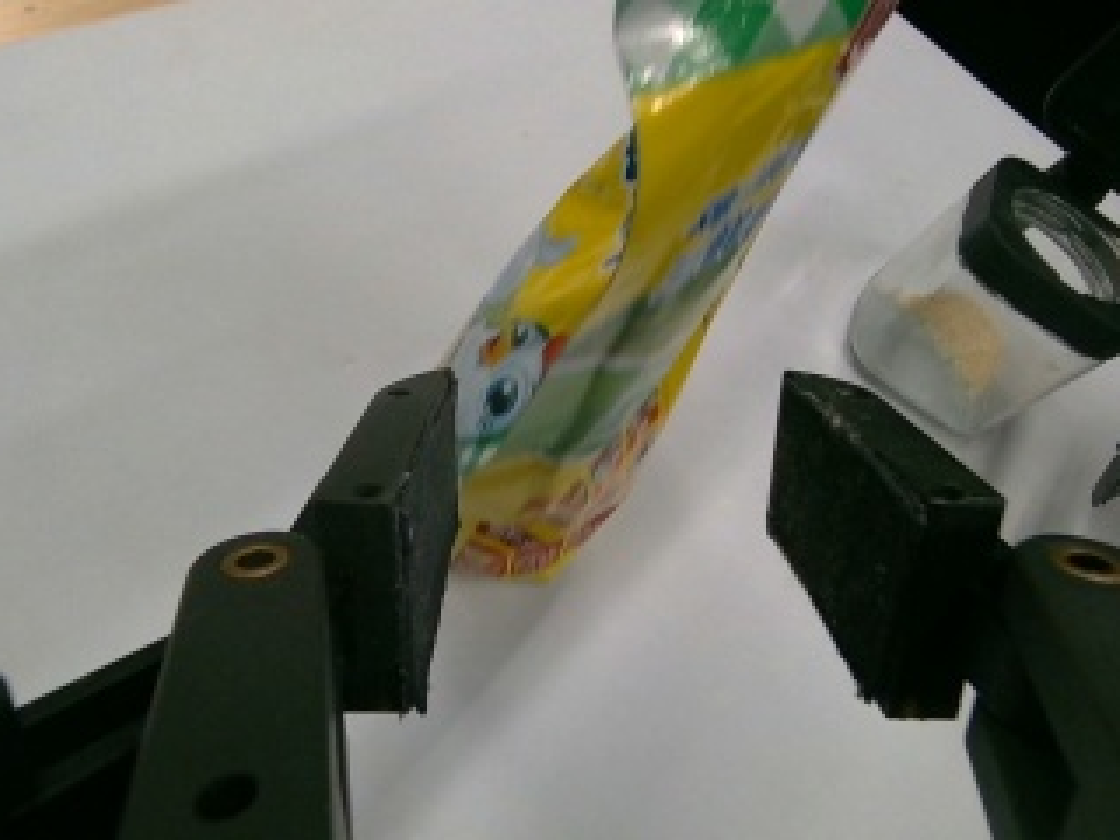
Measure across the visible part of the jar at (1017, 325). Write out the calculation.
Physical span ≈ 7.8 cm
Edge pixels: (930, 229), (1066, 380)
Span in the image = √((1066 − 930)² + (380 − 229)²) = 203 px
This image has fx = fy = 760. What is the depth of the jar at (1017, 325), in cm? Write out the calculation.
Depth = focal length × physical span ÷ span in the image = 760 × 7.8 ÷ 203 = 29.2 cm
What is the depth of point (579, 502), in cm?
19.3
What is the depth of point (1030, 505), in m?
0.332
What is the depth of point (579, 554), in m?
0.239
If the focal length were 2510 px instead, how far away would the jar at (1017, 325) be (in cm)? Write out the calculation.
Depth = focal length × physical span ÷ span in the image = 2510 × 7.8 ÷ 203 = 96.4 cm
